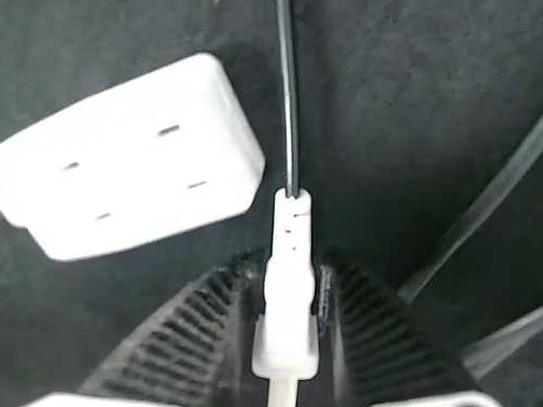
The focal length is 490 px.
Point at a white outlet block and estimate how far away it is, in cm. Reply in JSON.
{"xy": [154, 157], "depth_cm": 9.4}
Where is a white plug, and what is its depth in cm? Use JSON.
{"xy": [286, 335], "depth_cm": 11.4}
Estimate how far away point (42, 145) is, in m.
0.095
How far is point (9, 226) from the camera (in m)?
0.128
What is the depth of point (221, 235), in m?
0.125
